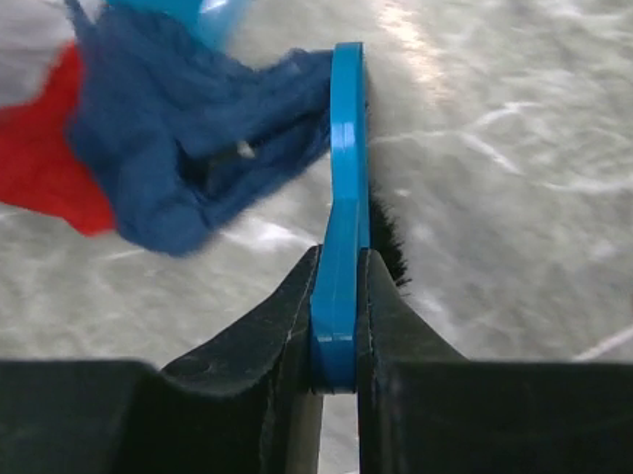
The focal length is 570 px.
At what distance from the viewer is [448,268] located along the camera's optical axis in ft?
0.80

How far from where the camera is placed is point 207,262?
26.4cm

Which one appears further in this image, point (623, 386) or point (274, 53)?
point (274, 53)

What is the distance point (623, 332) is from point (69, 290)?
24.9cm

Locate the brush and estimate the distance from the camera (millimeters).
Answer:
[348, 163], 143 millimeters

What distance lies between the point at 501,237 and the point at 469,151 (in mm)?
39

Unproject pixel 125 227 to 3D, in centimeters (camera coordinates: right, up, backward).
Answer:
(-7.6, 0.4, -23.6)

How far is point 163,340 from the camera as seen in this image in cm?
27.4

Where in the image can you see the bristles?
(386, 244)

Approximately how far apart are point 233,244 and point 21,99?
11.1cm

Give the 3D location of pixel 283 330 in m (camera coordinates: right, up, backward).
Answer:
(-0.005, -0.014, -0.091)

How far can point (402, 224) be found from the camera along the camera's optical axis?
0.805 ft

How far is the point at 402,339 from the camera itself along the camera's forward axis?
0.09 metres

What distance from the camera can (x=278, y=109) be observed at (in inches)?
8.52

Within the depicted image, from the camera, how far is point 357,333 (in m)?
0.09

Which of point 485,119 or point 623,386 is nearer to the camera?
point 623,386

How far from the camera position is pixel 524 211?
0.23 m

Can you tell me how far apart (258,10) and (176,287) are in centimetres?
12.8
